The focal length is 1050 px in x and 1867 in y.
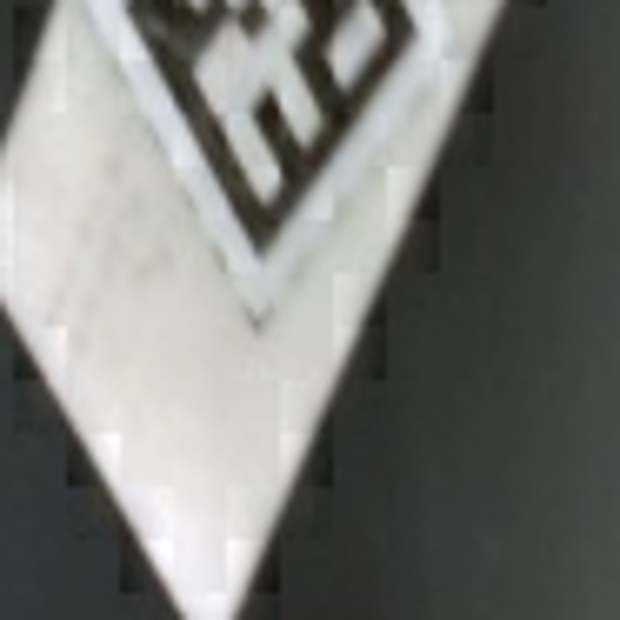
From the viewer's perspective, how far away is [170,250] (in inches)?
3.96

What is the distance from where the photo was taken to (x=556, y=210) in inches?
5.43

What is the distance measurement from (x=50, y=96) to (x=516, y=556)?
0.080 metres

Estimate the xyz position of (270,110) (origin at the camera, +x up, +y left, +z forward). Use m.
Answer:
(0.011, 0.004, 0.098)

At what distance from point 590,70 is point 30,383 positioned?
77mm

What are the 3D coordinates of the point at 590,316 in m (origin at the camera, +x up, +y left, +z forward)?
(0.000, -0.037, 0.141)

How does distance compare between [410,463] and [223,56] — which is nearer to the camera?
[223,56]

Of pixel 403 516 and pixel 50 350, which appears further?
pixel 403 516

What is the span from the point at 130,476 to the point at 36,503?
45mm

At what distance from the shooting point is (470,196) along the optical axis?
137mm

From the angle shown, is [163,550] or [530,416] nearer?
[163,550]

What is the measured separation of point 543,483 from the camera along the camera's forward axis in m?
0.146

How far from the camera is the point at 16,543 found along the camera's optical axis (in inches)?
5.78

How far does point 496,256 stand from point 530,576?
0.027 metres

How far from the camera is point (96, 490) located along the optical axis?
0.477 feet

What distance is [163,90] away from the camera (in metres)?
0.097

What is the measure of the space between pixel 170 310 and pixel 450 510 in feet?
0.190

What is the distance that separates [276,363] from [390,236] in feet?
0.043

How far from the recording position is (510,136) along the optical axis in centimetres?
13.6

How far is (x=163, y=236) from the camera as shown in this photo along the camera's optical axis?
100 mm

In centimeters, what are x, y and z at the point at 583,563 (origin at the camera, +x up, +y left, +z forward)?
(-2.0, -3.8, 14.9)
